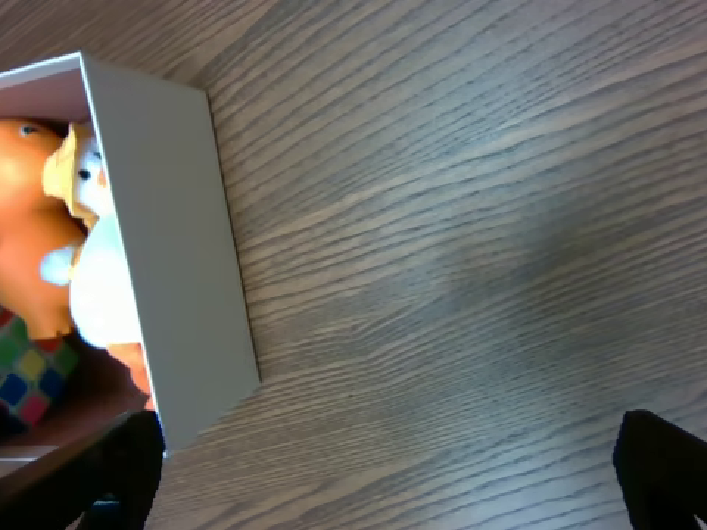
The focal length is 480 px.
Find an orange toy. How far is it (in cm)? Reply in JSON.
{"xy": [21, 225], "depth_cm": 27.8}
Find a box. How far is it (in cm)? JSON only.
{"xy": [148, 112], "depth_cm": 23.8}
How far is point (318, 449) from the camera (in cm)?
31.1
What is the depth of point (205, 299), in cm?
26.4
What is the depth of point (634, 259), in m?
0.244
